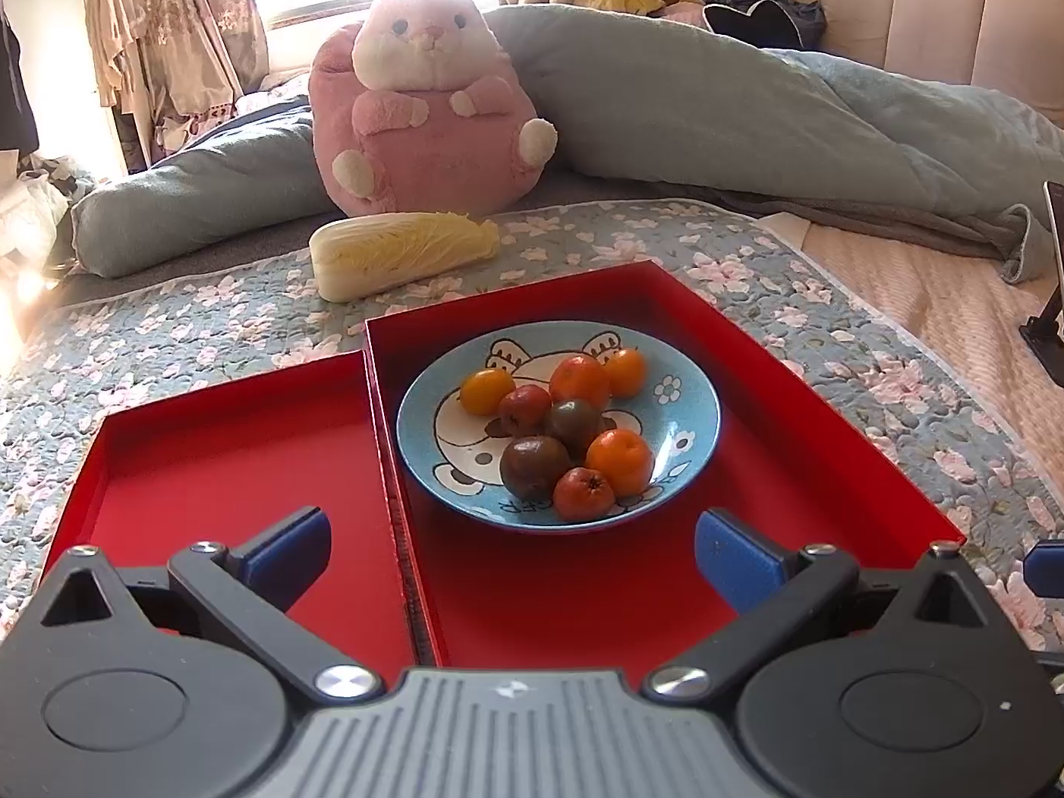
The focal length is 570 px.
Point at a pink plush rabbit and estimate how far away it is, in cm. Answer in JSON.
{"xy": [422, 108], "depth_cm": 63.8}
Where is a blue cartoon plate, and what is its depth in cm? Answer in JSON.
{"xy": [696, 397], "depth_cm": 35.9}
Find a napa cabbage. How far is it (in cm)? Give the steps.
Position in the image: (404, 250)
Endpoints: (396, 212), (413, 281)
Apparent size = √((413 - 396)² + (281 - 212)²) = 71 px
Physical size ≈ 7.3 cm
Distance = focal length · physical size / apparent size = 570 · 7.3 / 71 = 58.6 cm
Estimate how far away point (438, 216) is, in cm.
57.1
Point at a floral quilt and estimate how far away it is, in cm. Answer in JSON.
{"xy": [816, 298], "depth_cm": 49.1}
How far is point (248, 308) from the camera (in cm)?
57.8
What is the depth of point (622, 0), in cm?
137.5
